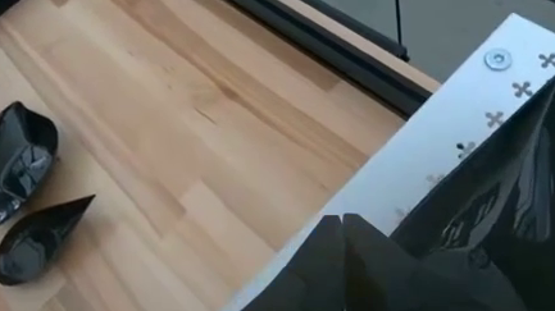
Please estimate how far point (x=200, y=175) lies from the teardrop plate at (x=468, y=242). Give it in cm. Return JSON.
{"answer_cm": 23.4}
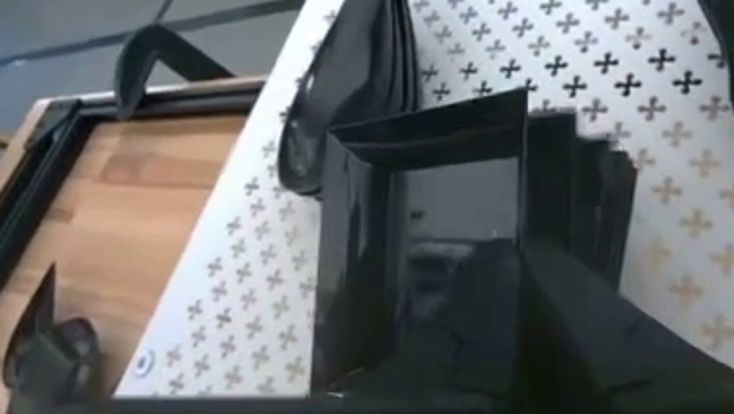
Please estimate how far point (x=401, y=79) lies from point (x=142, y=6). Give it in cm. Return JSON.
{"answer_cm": 336.1}
